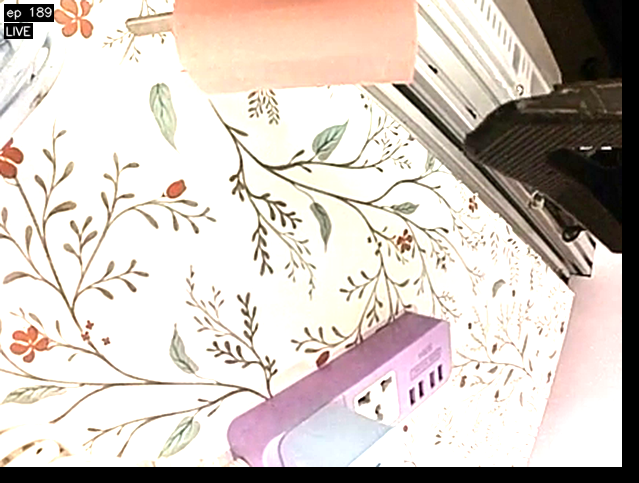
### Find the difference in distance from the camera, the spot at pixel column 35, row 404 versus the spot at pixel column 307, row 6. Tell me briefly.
About 9.8 cm further away.

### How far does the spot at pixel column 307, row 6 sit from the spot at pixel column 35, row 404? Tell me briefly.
roughly 18.4 cm

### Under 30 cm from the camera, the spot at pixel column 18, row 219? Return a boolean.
true

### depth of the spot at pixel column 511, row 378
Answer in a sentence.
The camera is 47.3 cm from the spot at pixel column 511, row 378.

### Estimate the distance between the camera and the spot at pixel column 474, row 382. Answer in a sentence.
I'd estimate 41.6 cm.

